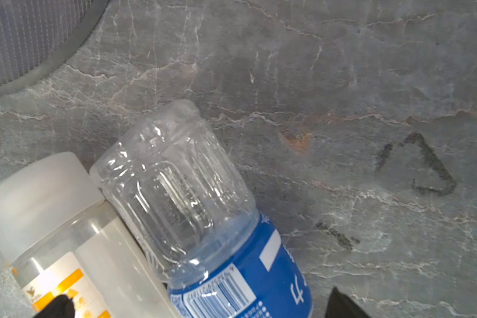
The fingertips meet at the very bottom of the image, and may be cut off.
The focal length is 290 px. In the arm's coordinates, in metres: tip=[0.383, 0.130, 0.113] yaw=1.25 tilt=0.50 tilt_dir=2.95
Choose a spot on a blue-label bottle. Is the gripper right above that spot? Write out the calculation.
Blue-label bottle: pixel (235, 299)
Going straight down, the gripper lands at: (202, 265)
Error right in the picture ≈ 0.015 m
Error up in the picture ≈ -0.013 m
Picture right, in the arm's axes = (cos(yaw), sin(yaw)) = (cos(1.25), sin(1.25)) = (0.315, 0.949)
Picture up, in the arm's axes = (-sin(yaw), cos(yaw)) = (-0.949, 0.315)
Move = error right · picture right + error up · picture up = 0.015 · (0.315, 0.949) + (-0.013) · (-0.949, 0.315) = (0.017, 0.010) m
New position = tip + move = (0.383, 0.130) + (0.017, 0.010) = (0.400, 0.140) m
Distance to move = √(0.017² + 0.010²) = 0.01972 m
Lined up (within 0.02 m)? 0.01972 < 0.02, so yes
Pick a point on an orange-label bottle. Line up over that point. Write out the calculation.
Orange-label bottle: pixel (93, 277)
Going straight down, the gripper lands at: (202, 265)
Error right in the picture ≈ -0.053 m
Error up in the picture ≈ -0.008 m
Picture right, in the arm's axes = (cos(yaw), sin(yaw)) = (cos(1.25), sin(1.25)) = (0.315, 0.949)
Picture up, in the arm's axes = (-sin(yaw), cos(yaw)) = (-0.949, 0.315)
Move = error right · picture right + error up · picture up = -0.053 · (0.315, 0.949) + (-0.008) · (-0.949, 0.315) = (-0.009, -0.053) m
New position = tip + move = (0.383, 0.130) + (-0.009, -0.053) = (0.374, 0.077) m
Distance to move = √((-0.009)² + (-0.053)²) = 0.054 m
Lined up before the move (within 0.02 m)? 0.054 ≥ 0.02, so no
